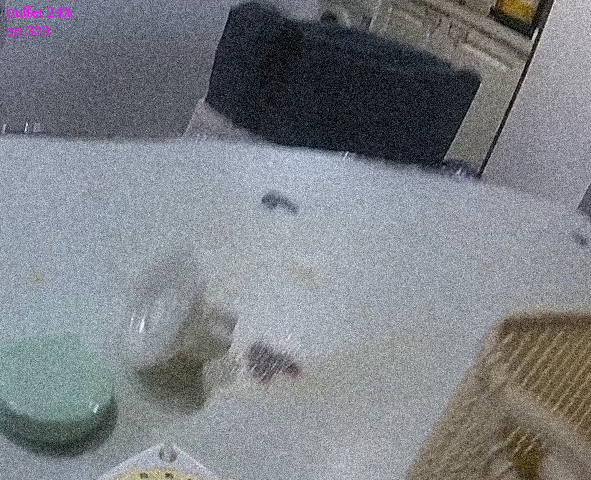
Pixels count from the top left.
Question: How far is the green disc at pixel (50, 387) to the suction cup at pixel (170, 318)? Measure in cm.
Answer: 5.7 cm

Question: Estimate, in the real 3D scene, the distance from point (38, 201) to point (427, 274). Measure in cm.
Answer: 26.6 cm

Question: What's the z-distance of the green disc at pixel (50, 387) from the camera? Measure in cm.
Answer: 19.9 cm

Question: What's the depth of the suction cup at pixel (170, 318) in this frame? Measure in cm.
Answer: 23.2 cm

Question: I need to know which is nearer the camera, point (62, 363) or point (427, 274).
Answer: point (62, 363)

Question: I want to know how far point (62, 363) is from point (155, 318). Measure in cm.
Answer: 4.7 cm

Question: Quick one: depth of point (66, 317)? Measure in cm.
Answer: 25.4 cm

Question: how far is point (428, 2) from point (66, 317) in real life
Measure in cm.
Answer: 243.1 cm

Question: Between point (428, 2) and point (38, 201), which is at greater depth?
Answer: point (428, 2)

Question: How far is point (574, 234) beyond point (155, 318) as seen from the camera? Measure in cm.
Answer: 41.0 cm

